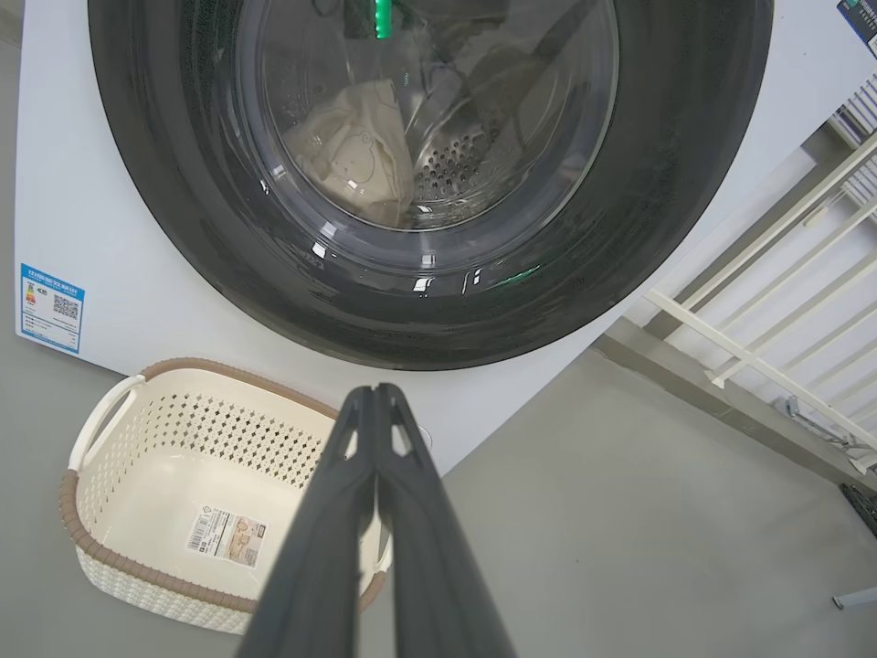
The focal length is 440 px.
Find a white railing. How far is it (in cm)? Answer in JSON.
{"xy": [837, 282], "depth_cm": 135.5}
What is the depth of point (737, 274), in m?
1.408
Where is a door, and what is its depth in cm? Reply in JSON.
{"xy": [444, 301], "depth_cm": 41.1}
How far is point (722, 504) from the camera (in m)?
1.103
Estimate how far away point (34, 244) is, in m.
0.418
